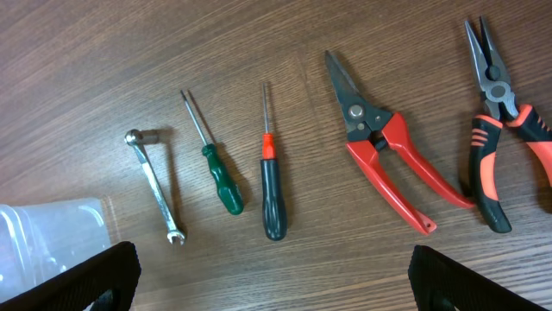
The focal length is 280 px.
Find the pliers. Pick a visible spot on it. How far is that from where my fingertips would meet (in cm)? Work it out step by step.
Where the fingertips would meet: at (272, 257), depth ≈ 9.5 cm
Pliers: at (368, 120), depth ≈ 23.5 cm
Ahead = object depth - fingertip depth = 23.5 - 9.5 = 14.0 cm
Right of the fingertips ≈ 8.0 cm
Down from the fingertips ≈ -6.3 cm
Total distance = √(ahead² + right² + down²) = √(14.0² + 8.0² + (-6.3)²) = 17.3 cm
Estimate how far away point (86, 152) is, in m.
0.331
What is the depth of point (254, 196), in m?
0.277
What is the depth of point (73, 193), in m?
0.338
